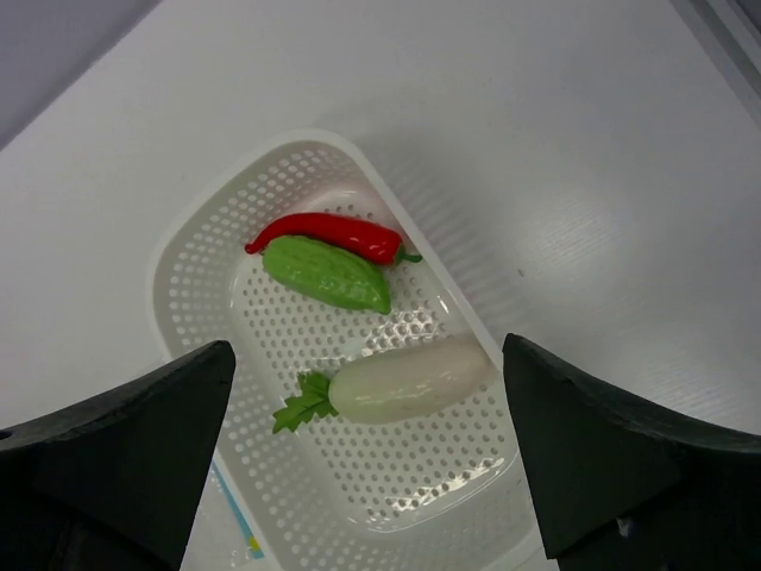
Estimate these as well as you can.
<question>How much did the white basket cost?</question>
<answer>Can't tell from the photo.</answer>
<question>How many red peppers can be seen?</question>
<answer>There is one red pepper.</answer>
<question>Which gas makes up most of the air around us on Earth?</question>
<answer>Nitrogen makes up most of Earth's air.</answer>
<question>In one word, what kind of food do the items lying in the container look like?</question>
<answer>Vegetables</answer>
<question>how far is the hand from the white perforated basket at (196, 268) at the finger tips
(in cm)</question>
<answer>33.0 centimeters</answer>
